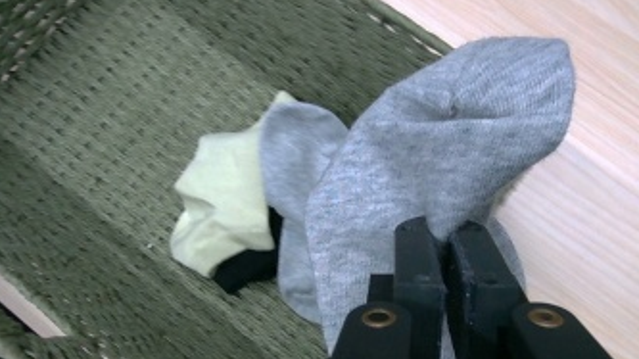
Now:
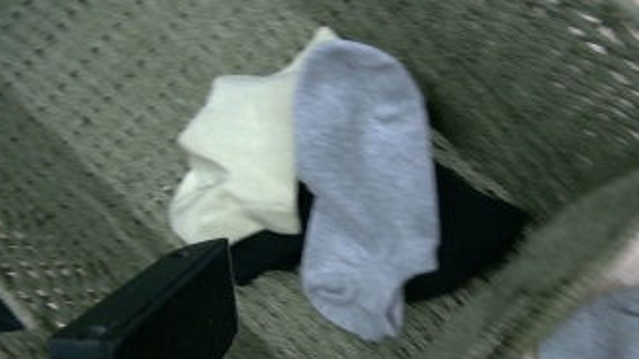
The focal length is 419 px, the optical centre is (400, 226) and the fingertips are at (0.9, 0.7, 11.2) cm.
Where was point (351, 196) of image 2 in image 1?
[307, 213]
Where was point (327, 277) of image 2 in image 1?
[298, 281]
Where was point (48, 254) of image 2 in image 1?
[75, 286]
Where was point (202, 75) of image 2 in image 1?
[189, 136]
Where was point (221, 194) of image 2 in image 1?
[211, 224]
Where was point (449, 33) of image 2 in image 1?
[377, 87]
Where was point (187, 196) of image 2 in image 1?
[183, 230]
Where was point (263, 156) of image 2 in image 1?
[241, 191]
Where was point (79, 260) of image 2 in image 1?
[98, 290]
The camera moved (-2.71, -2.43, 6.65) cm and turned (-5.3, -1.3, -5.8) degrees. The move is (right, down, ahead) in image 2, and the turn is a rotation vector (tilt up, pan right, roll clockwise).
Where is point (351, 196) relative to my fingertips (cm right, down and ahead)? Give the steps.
Same point in image 1: (307, 213)
Lens distortion: small
Corrected for the turn = (307, 213) rotated by (5.3, 1.3, 5.8) degrees = (320, 165)
Disparity in x = 320 - 351 = -31 px
Pixels from centre = 320 - 400 = -80 px
Depth = (focal length * move right - pixels from centre * move ahead) / disparity = (419 * (-2.71) - (-80) * 6.65) / (-31) = (-1135.49 - (-532)) / (-31) = -603.49 / (-31) = 19.5 cm
Right of the camera = (x - centre x) * depth / focal length = (351 - 400) * 19.5 / 419 = -2.3 cm
Down from the camera = (y - centre y) * depth / focal length = (196 - 226) * 19.5 / 419 = -1.4 cm
Offset = (right, down, depth) - fingertips = (-2.3, -1.4, 19.5) - (0.9, 0.7, 11.2) = (-3.2, -2.1, 8.3) cm
Between the fingers? no
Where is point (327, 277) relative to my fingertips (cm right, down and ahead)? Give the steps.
Same point in image 1: (298, 281)
Lens distortion: small
Corrected for the turn = (298, 281) rotated by (5.3, 1.3, 5.8) degrees = (306, 232)
Disparity in y = 232 - 277 = -45 px
Pixels from centre = 232 - 226 = 6 px
Depth = (focal length * move down - pixels from centre * move ahead) / disparity = (419 * (-2.43) - 6 * 6.65) / (-45) = (-1018.17 - 39.9) / (-45) = -1058.07 / (-45) = 23.5 cm
Right of the camera = (x - centre x) * depth / focal length = (327 - 400) * 23.5 / 419 = -4.1 cm
Down from the camera = (y - centre y) * depth / focal length = (277 - 226) * 23.5 / 419 = 2.9 cm
Offset = (right, down, depth) - fingertips = (-4.1, 2.9, 23.5) - (0.9, 0.7, 11.2) = (-5.0, 2.2, 12.3) cm
Between the fingers? no
